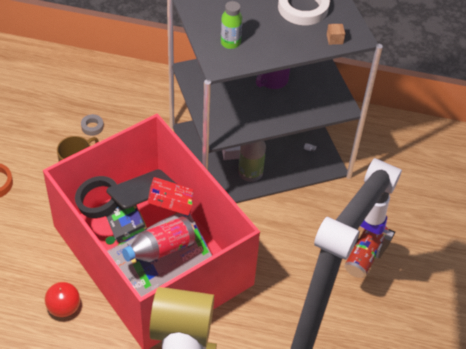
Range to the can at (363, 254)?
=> Around 2.03 meters.
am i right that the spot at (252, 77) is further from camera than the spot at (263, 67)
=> Yes.
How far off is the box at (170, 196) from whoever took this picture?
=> Around 2.02 meters.
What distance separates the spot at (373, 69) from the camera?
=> Around 2.02 meters.
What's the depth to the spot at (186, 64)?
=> Around 2.22 meters.
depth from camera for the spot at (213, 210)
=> Around 2.11 meters.
